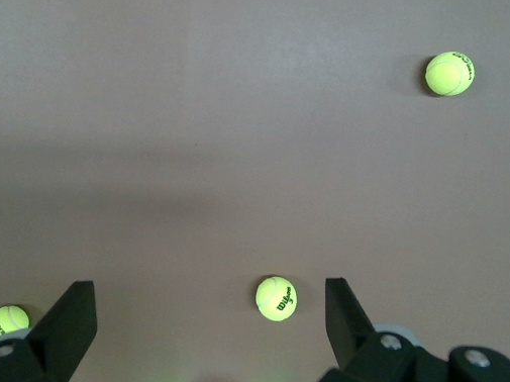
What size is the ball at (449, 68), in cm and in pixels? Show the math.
True size: about 6.5 cm
Edges: (449, 52), (449, 95)
Apparent size = 95 - 52 = 43 px
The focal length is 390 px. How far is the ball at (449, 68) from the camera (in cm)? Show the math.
Distance = focal length * true size / apparent size = 390 * 6.5 / 43 = 59.0 cm
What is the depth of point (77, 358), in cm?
13.3
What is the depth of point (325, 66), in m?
0.625
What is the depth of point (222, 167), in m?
0.651
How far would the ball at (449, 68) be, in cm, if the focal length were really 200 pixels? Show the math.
Distance = focal length * true size / apparent size = 200 * 6.5 / 43 = 30.2 cm
